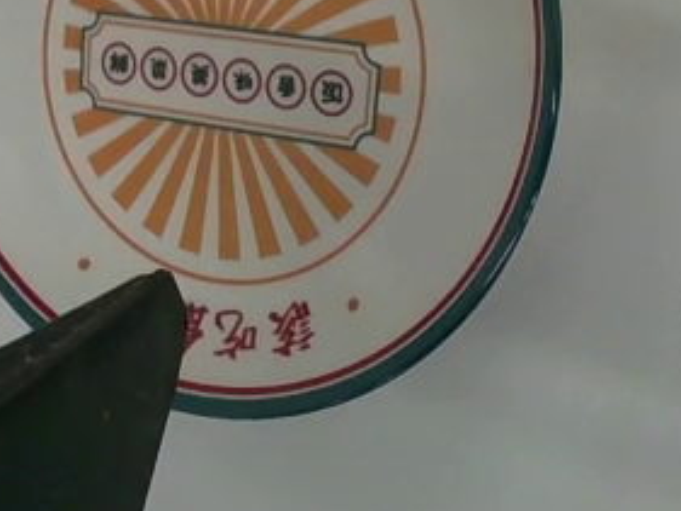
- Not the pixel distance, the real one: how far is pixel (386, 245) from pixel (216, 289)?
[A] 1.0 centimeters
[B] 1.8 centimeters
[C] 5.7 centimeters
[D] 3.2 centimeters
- C
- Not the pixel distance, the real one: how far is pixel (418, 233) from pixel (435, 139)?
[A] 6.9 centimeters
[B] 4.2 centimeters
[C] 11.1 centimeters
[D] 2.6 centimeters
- D
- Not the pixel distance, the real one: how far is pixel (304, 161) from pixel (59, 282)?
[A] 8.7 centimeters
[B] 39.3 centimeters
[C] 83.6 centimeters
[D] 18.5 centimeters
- A
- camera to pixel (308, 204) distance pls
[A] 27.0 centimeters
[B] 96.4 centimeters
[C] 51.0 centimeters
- A
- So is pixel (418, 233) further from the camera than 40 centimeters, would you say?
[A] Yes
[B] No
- B
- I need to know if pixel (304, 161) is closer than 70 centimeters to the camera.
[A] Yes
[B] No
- A
